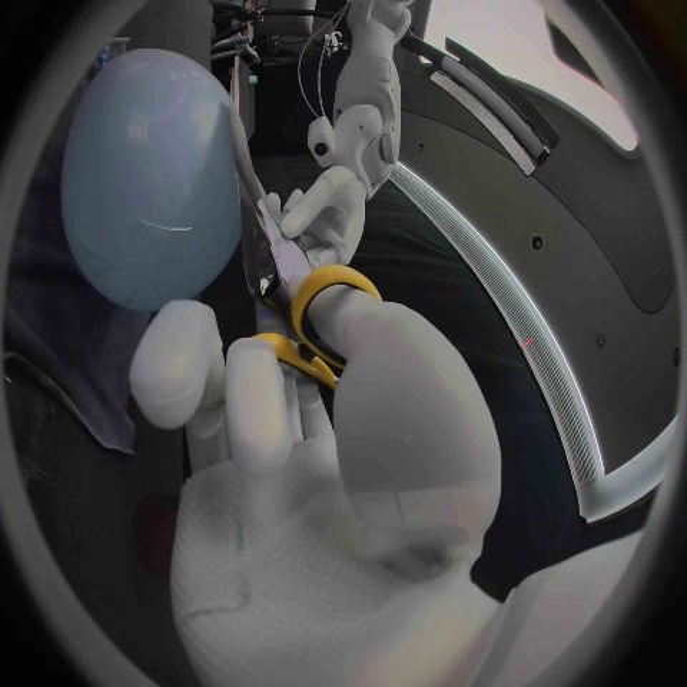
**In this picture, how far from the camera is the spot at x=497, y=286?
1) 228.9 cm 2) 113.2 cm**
2

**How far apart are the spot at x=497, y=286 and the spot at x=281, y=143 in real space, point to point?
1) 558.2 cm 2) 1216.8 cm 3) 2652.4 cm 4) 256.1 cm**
4

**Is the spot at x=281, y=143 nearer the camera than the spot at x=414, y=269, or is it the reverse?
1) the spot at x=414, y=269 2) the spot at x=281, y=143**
1

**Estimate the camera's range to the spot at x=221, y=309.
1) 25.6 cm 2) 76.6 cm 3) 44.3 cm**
2

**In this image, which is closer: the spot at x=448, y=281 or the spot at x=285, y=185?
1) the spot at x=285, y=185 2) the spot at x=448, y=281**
2

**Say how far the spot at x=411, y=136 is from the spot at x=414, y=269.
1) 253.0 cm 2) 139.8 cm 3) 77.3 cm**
2

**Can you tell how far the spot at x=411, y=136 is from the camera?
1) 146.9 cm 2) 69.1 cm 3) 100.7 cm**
1

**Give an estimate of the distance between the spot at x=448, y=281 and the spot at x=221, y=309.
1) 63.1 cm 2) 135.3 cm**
2

